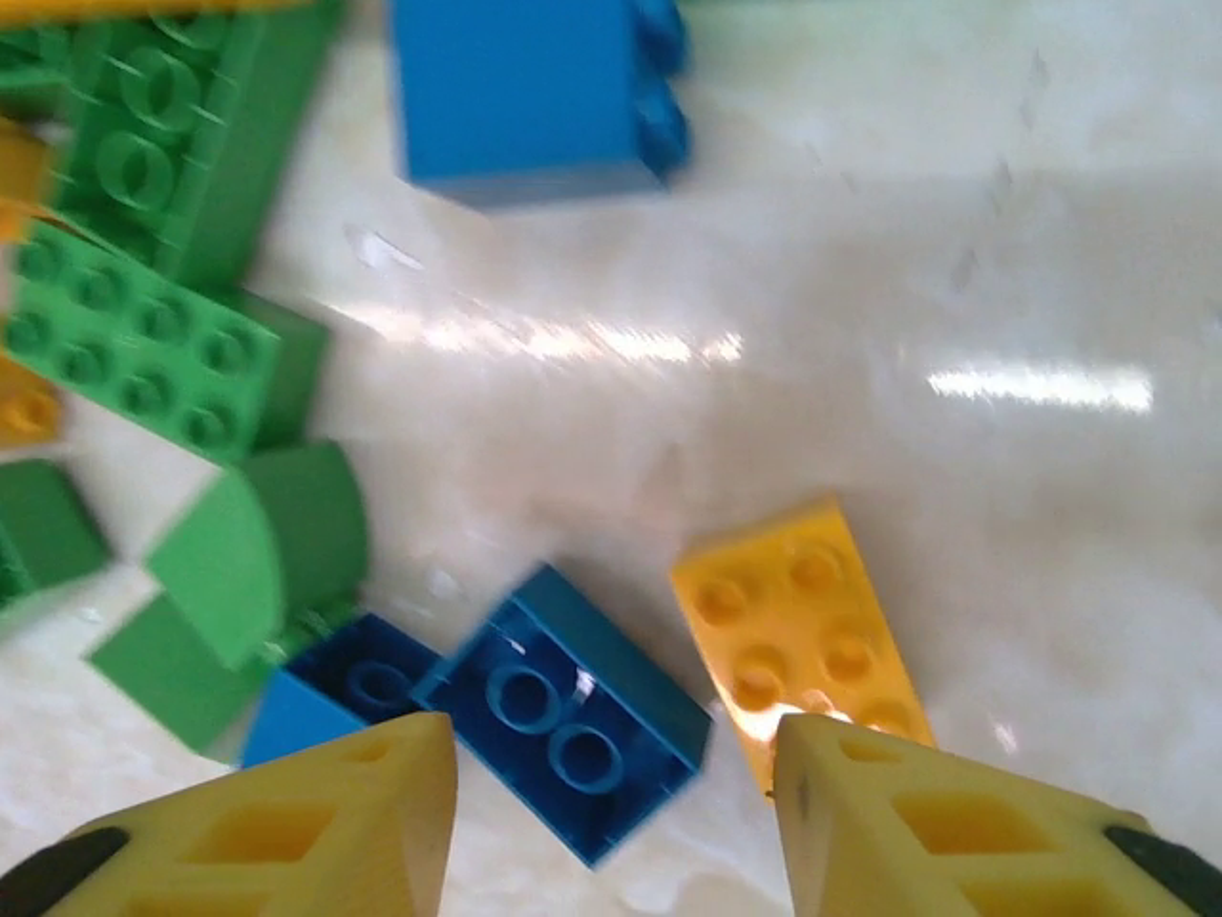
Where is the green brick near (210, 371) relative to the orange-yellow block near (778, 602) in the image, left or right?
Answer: left
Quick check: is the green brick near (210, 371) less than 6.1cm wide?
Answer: Yes
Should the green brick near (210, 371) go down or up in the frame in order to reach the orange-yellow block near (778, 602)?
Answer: down
